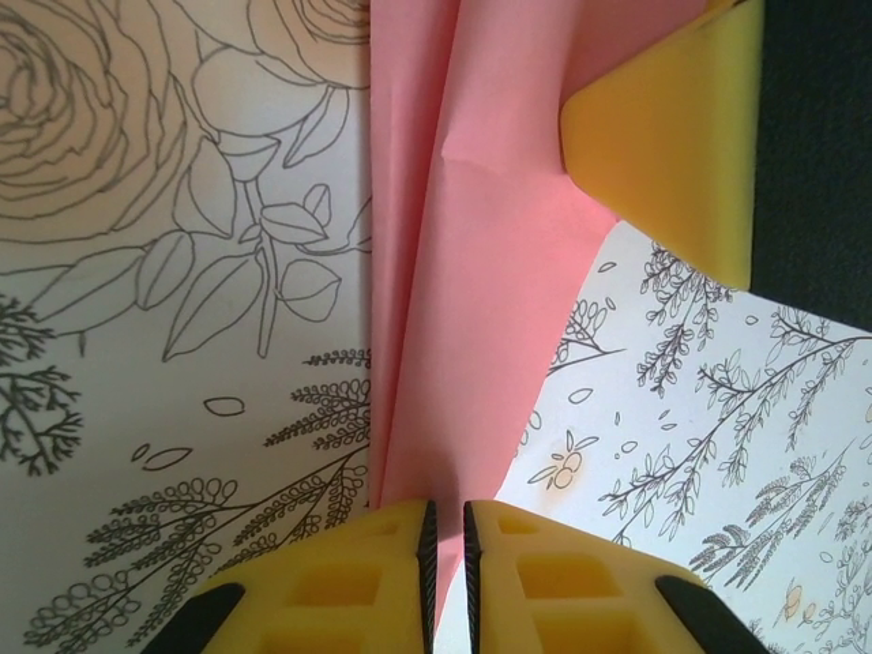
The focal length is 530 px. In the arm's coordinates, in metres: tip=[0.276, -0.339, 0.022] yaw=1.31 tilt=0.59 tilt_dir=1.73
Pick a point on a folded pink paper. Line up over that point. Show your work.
Folded pink paper: at (462, 274)
Where the gripper would land: (439, 511)
Error right in the image ≈ 0.003 m
Error up in the image ≈ 0.043 m
Image right, in the arm's axes = (cos(yaw), sin(yaw)) = (cos(1.31), sin(1.31)) = (0.258, 0.966)
Image up, in the arm's axes = (-sin(yaw), cos(yaw)) = (-0.966, 0.258)
Move = error right × image right + error up × image up = 0.003 × (0.258, 0.966) + 0.043 × (-0.966, 0.258) = (-0.041, 0.014) m
Goal = tip + move = (0.276, -0.339) + (-0.041, 0.014) = (0.235, -0.325) m
Length of the move = √((-0.041)² + 0.014²) = 0.043 m
Lined up to begin with (within 0.02 m)? 0.043 ≥ 0.02, so no
